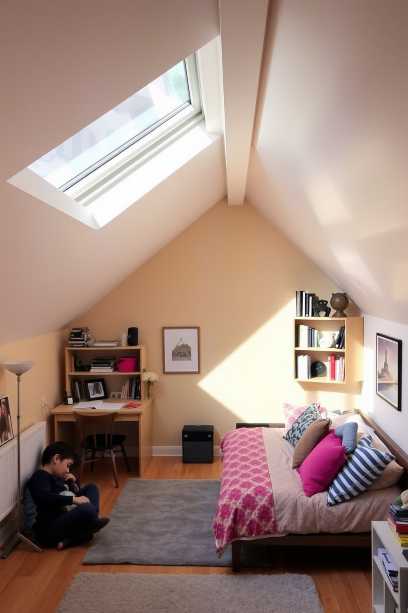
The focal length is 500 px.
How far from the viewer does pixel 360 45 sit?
162cm

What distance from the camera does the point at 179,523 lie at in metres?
4.15

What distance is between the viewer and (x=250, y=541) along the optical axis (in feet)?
11.3

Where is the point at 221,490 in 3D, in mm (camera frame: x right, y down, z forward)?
(137, 1402, 3824)

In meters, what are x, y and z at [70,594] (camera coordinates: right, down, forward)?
(-0.84, 1.81, 3.15)

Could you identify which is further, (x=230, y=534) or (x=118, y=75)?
(x=230, y=534)

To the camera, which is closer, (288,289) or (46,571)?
(46,571)

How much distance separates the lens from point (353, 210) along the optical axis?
2840mm

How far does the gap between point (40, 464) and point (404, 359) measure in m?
3.30

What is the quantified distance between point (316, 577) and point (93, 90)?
10.7 feet

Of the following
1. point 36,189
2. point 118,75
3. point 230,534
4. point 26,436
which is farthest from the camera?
point 26,436

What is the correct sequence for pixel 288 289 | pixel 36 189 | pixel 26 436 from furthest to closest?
pixel 288 289 → pixel 26 436 → pixel 36 189

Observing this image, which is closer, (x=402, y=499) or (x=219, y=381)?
(x=402, y=499)

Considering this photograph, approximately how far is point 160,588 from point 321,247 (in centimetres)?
298

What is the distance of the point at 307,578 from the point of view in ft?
10.9

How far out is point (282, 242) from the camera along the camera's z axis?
229 inches

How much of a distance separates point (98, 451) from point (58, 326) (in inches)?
62.7

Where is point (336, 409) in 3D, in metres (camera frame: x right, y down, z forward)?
(1.50, 1.17, 5.66)

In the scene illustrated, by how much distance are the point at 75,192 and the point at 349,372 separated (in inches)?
135

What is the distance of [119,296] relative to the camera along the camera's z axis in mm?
5914

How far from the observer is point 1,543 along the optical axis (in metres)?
3.84

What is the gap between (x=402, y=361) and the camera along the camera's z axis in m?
3.84

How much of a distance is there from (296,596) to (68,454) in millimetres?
2149
